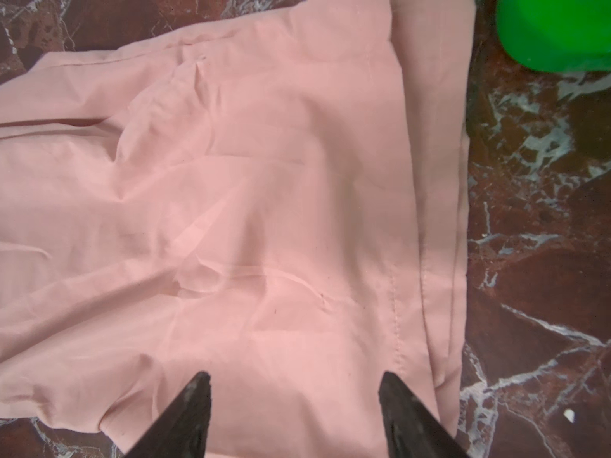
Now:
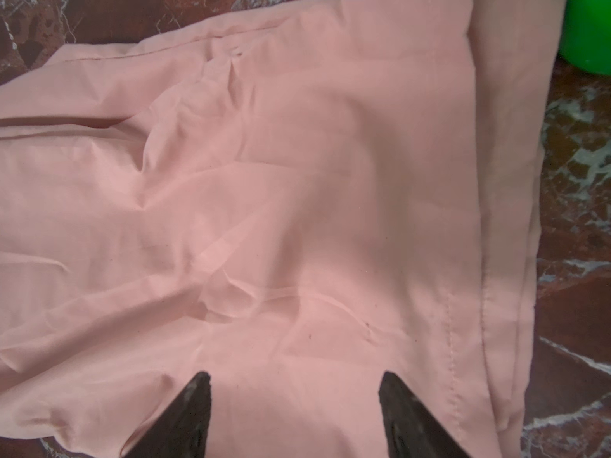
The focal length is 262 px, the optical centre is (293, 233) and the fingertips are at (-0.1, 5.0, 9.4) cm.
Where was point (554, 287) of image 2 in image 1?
[512, 259]
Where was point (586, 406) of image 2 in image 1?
[544, 364]
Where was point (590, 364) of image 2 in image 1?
[545, 326]
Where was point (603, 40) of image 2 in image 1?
[538, 41]
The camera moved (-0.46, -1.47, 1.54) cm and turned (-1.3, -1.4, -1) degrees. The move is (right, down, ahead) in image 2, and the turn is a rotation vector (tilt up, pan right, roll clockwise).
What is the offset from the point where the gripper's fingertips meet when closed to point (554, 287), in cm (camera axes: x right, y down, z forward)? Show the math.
Same point in image 1: (512, 259)
Lens distortion: small
With the camera's turn undone = (512, 259) rotated by (1.3, 1.4, 1) degrees = (522, 257)
Parallax in x = 522 - 554 = -32 px
Pixels from centre = 522 - 293 = 229 px
Depth = (focal length * move right - pixels from centre * move ahead) / parallax = (262 * (-0.46) - 229 * 1.54) / (-32) = (-120.52 - 352.66) / (-32) = -473.18 / (-32) = 14.8 cm
Right of the camera ~ 14.8 cm
Down from the camera ~ 2.8 cm
From the fingertips = (right, down, depth) - fingertips = (14.8, 2.8, 14.8) - (-0.1, 5.0, 9.4) = (14.9, -2.2, 5.4) cm
Between the fingers? no
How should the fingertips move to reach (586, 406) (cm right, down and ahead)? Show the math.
Same point in image 1: (544, 364)
Lens distortion: small
With the camera's turn undone = (544, 364) rotated by (1.3, 1.4, 1) degrees = (551, 364)
Parallax in y = 364 - 406 = -42 px
Pixels from centre = 364 - 233 = 131 px
Depth = (focal length * move down - pixels from centre * move ahead) / parallax = (262 * (-1.47) - 131 * 1.54) / (-42) = (-385.14 - 201.74) / (-42) = -586.88 / (-42) = 14.0 cm
Right of the camera ~ 15.8 cm
Down from the camera ~ 8.6 cm
From the fingertips = (right, down, depth) - fingertips = (15.8, 8.6, 14.0) - (-0.1, 5.0, 9.4) = (15.9, 3.6, 4.6) cm
Between the fingers? no
